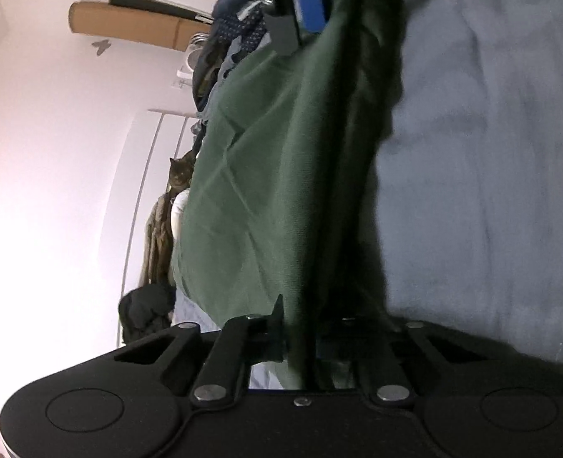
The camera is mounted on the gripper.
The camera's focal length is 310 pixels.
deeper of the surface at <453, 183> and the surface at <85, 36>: The surface at <85, 36>.
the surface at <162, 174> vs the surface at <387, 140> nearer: The surface at <387, 140>.
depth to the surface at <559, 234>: 0.062 m.
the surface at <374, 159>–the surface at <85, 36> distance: 2.584 m.
